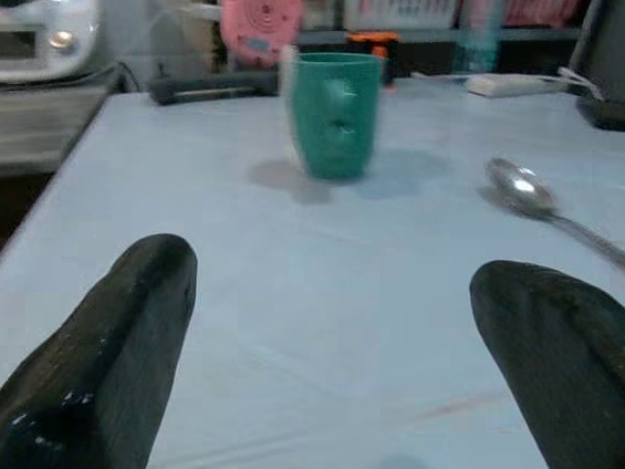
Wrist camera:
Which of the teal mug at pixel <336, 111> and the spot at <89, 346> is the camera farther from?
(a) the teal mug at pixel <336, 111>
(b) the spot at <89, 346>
a

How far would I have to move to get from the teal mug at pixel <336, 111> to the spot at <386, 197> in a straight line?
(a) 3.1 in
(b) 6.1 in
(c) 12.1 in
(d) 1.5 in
a

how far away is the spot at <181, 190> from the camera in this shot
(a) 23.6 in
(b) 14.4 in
b

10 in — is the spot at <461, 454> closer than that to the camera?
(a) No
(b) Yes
b

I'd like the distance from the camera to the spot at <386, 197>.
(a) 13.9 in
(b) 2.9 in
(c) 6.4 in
a

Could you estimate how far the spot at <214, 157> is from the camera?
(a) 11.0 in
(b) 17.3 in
b

